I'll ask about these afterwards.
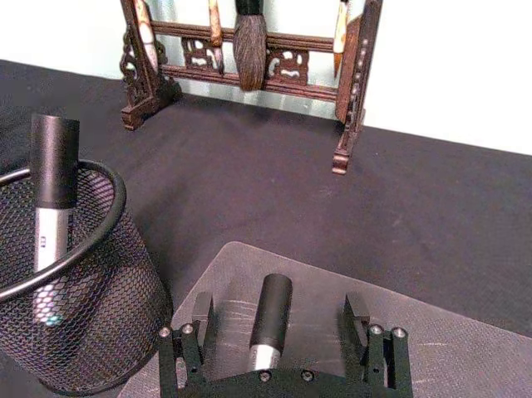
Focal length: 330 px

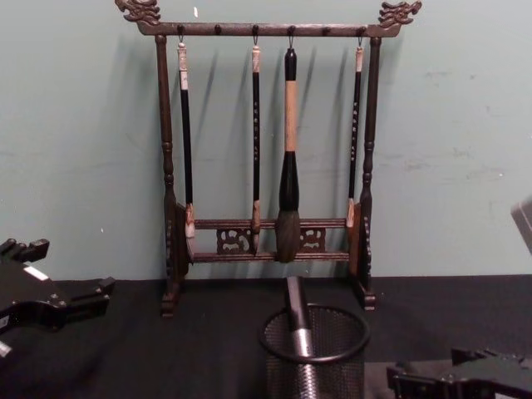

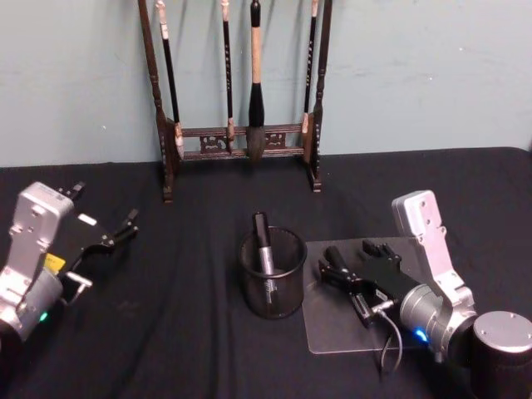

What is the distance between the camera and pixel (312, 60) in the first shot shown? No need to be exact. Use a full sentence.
Seen from the camera, pixel (312, 60) in the first shot shown lies at a depth of 34 cm.

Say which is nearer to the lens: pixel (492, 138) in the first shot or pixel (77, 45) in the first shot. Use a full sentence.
Of pixel (492, 138) in the first shot and pixel (77, 45) in the first shot, the lower depth value goes to pixel (492, 138) in the first shot.

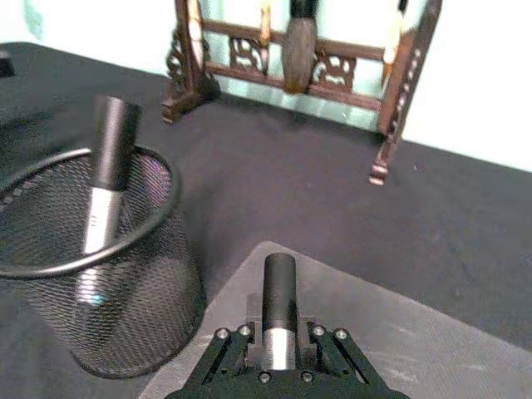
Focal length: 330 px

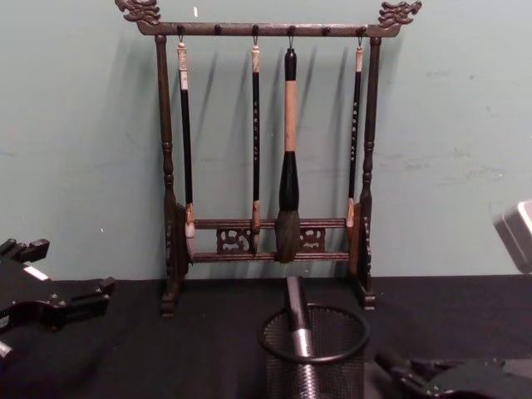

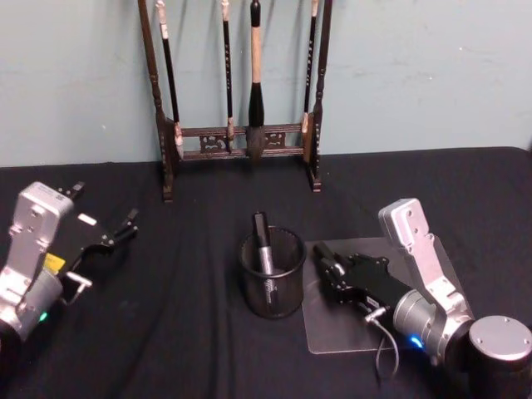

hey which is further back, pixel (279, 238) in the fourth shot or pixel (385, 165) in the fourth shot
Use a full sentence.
Of pixel (279, 238) in the fourth shot and pixel (385, 165) in the fourth shot, the camera is farther from pixel (385, 165) in the fourth shot.

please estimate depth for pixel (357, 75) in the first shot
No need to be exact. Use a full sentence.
The depth of pixel (357, 75) in the first shot is 28 cm.

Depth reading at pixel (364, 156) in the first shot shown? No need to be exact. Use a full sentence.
The camera sees pixel (364, 156) in the first shot shown at a depth of 33 cm.

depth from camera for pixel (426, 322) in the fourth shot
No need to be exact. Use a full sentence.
The camera sees pixel (426, 322) in the fourth shot at a depth of 20 cm.

